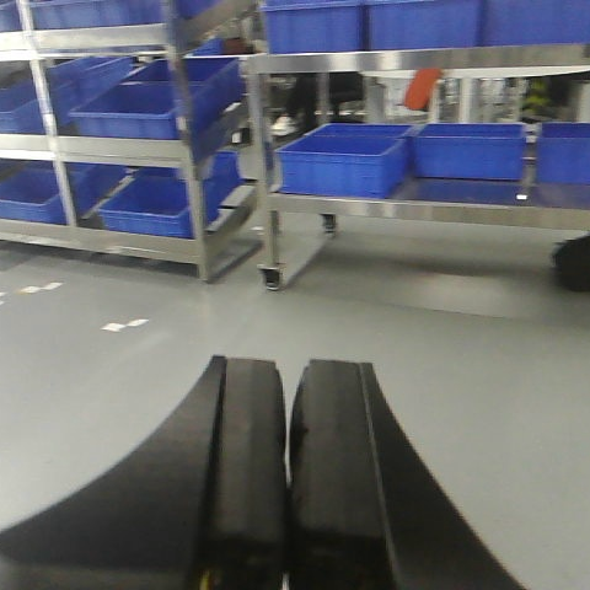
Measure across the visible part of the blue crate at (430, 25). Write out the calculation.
Physical span ≈ 33.5 cm
Endpoints: (369, 25), (479, 25)
Span in pixels = 479 - 369 = 110 px
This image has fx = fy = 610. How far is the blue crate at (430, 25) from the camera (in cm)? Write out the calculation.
Distance from the camera = focal length × physical span / span in pixels = 610 × 33.5 / 110 = 185.8 cm
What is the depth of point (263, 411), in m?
0.106
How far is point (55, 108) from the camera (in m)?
2.419
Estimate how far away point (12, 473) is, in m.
1.471
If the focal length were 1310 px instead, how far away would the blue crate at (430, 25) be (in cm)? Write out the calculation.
Distance from the camera = focal length × physical span / span in pixels = 1310 × 33.5 / 110 = 399.0 cm
